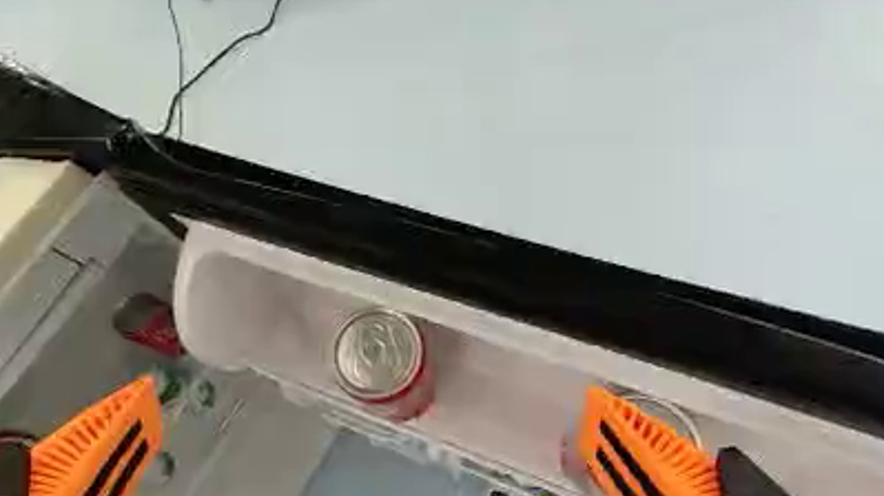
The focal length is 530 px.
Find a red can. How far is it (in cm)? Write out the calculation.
Location: (379, 350)
Opposite edges: (338, 376), (428, 355)
Span in pixels = √((428 - 338)² + (376 - 355)²) = 92 px
Physical span ≈ 5.3 cm
Distance = focal length × physical span / span in pixels = 530 × 5.3 / 92 = 30.5 cm
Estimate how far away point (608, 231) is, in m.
1.060
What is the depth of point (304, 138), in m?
1.296
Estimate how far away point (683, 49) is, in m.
1.176
